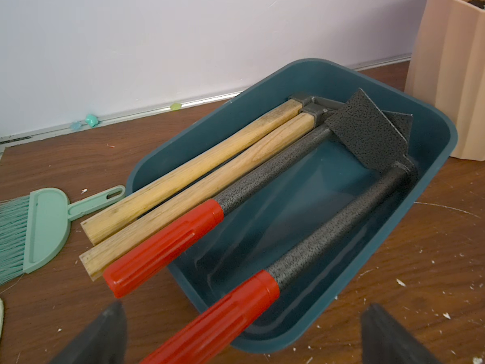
If the end effector travels 9.8 centimeters straight along where it's pointed, does it stop short of the red grip @ x=214, y=329? (Y/N) N
If the end effector travels 7.5 centimeters straight along where it's pointed, does it stop short of the dark speckled metal shaft @ x=292, y=263? (Y/N) Y
Before grasping the dark speckled metal shaft @ x=292, y=263, does the gripper need to go left? (Y/N) N
If I want the jaws centered on the red grip @ x=214, y=329 vertically in the wrist view, how far up or down do I go? 9.2 centimeters down
State the lateral offset of the red grip @ x=214, y=329 with respect to the gripper tips. 1.8 centimeters left
